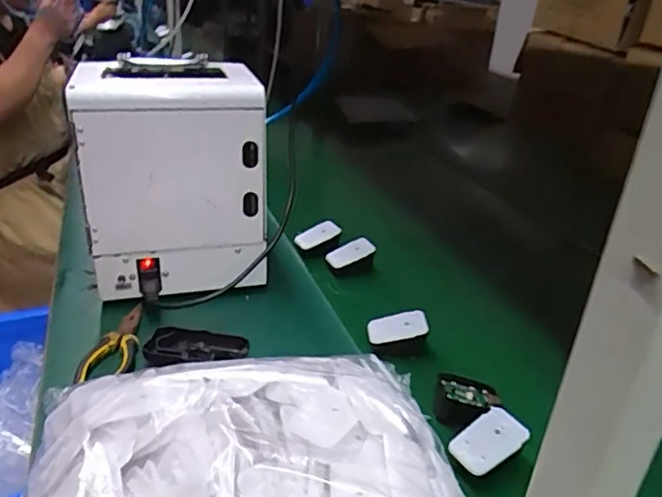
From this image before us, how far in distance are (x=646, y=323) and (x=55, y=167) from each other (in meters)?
1.545

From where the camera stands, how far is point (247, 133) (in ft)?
2.233

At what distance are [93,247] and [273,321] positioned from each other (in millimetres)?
239

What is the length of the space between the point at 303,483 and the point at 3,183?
1354mm

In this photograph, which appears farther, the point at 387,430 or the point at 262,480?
the point at 387,430

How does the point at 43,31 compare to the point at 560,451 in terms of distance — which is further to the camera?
the point at 43,31

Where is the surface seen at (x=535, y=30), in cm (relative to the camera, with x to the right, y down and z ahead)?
(68.2, -72.8, 189.4)

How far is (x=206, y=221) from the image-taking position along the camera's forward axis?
718 millimetres

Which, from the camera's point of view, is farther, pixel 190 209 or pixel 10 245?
pixel 10 245

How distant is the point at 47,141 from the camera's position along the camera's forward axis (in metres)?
1.533

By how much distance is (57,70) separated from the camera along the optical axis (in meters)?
1.581

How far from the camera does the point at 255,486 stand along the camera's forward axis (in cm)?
41.9

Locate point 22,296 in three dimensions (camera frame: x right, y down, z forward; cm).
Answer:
(-81.3, 12.7, 149.4)

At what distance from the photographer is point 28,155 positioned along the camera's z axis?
4.833 feet

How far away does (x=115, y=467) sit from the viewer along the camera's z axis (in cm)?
42.8

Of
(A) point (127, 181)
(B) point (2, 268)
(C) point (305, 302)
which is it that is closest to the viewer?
(A) point (127, 181)

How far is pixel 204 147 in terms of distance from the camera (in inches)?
26.44

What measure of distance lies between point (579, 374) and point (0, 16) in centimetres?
159.3

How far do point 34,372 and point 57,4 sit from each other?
0.887 meters

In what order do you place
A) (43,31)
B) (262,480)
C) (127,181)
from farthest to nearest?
(43,31)
(127,181)
(262,480)

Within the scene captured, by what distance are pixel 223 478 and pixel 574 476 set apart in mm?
227

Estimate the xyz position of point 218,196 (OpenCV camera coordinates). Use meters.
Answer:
(-0.141, -0.065, 0.707)

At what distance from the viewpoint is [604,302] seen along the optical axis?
10.19 inches
